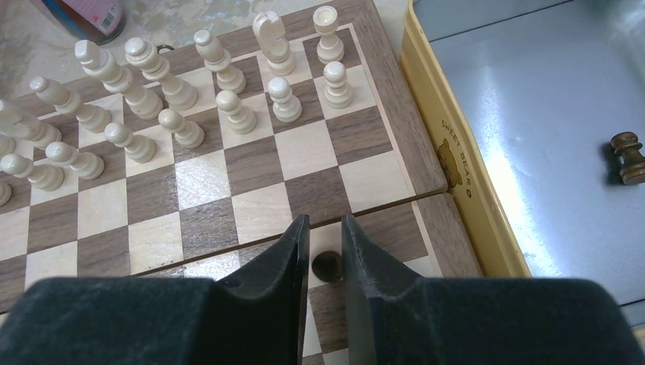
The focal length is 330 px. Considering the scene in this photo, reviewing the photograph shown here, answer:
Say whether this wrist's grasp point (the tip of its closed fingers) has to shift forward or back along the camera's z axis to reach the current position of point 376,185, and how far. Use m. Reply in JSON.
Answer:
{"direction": "forward", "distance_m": 0.023}

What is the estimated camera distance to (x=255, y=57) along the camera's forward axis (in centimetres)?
20.9

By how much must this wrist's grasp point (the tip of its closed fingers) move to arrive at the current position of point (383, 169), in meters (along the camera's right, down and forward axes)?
(0.031, -0.025, 0.025)

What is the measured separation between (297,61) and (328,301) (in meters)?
0.14

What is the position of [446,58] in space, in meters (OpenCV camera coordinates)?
(0.077, -0.084, 0.215)

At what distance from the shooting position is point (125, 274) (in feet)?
0.57

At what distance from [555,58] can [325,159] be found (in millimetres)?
162

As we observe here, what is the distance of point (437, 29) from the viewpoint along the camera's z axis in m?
0.22

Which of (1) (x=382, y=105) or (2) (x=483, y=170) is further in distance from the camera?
(1) (x=382, y=105)

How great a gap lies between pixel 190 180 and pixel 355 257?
128mm

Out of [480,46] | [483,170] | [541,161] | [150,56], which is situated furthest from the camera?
[480,46]

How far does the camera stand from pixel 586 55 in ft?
0.67

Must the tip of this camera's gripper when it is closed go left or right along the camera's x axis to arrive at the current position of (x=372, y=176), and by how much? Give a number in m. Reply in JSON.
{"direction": "right", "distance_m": 0.025}

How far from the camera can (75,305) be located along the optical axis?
0.03 m

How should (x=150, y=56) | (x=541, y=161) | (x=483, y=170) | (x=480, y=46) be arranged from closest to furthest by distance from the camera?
(x=483, y=170) → (x=150, y=56) → (x=541, y=161) → (x=480, y=46)

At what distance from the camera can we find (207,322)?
1.45 inches

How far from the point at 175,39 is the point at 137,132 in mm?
97

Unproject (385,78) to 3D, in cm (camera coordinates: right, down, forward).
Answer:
(3.3, -6.4, 19.2)

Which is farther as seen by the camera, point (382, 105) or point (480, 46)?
point (480, 46)

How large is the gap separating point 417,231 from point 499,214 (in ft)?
0.14

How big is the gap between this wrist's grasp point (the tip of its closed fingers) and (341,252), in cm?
1.7

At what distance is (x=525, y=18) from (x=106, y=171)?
0.934ft

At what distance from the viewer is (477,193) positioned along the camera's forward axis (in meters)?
0.15

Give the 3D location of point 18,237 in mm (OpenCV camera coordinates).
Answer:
(-179, 29, 189)

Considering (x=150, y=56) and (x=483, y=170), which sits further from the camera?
(x=150, y=56)

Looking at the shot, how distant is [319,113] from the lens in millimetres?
190

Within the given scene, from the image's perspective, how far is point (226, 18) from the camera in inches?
10.06
